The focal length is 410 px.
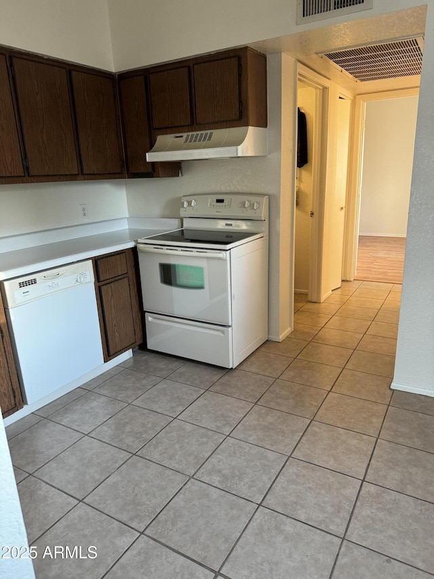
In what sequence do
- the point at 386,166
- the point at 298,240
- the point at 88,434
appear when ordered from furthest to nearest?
the point at 386,166 → the point at 298,240 → the point at 88,434

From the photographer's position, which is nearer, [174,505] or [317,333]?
[174,505]

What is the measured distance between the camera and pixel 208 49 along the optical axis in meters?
2.74

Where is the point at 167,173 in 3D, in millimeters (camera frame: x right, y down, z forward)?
(-403, -950, 3352)

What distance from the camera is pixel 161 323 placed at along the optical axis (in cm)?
318

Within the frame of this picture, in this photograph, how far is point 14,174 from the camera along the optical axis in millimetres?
2564

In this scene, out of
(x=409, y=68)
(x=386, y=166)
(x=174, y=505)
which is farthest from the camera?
(x=386, y=166)

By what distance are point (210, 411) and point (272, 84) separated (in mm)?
2286

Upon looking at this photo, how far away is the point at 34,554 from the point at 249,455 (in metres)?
1.03

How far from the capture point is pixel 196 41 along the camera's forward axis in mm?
2771

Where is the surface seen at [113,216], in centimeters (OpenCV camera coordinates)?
(-94, -66, 370)

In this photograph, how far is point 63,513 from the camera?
179cm

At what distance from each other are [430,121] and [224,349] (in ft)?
6.11

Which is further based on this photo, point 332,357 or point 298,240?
point 298,240

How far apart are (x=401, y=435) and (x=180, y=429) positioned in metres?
1.21

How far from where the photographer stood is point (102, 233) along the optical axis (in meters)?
3.56

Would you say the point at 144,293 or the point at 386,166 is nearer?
the point at 144,293

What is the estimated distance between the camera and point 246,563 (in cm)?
152

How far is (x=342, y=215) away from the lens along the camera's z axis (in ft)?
15.3

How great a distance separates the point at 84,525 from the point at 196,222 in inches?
90.5

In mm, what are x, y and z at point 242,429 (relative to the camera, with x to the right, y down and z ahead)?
(144, 789, 2311)

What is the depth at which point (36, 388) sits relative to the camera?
248cm

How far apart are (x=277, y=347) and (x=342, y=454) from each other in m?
1.32
